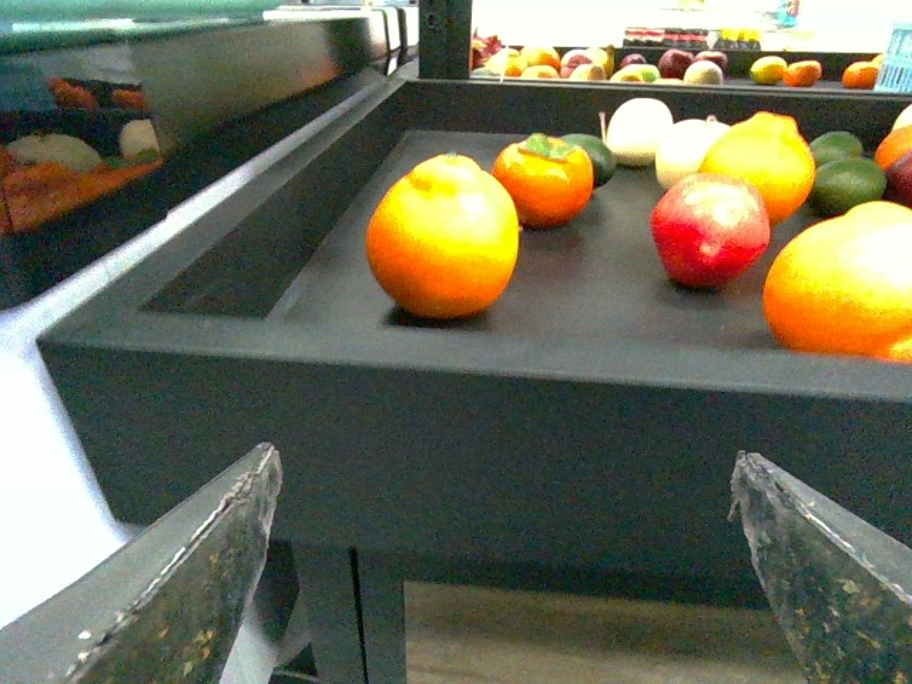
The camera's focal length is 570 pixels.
<question>How far is the persimmon from where the fingertips are? [cm]</question>
<answer>Roughly 39.0 cm</answer>
